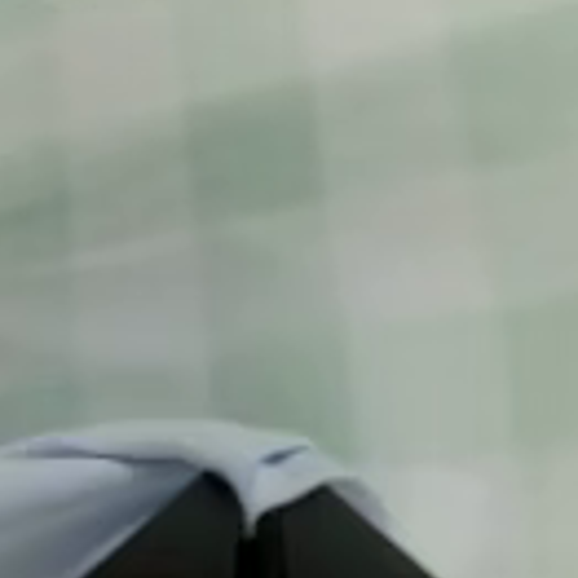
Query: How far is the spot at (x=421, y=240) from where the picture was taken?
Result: about 27.0 centimetres
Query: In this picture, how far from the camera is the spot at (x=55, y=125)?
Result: about 30.6 centimetres
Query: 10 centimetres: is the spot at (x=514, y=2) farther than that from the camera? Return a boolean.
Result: true
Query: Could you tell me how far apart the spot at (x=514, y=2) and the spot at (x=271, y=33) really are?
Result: about 6.8 centimetres
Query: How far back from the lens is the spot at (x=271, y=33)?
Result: about 29.3 centimetres
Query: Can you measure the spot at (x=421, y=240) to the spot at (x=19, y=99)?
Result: about 13.4 centimetres
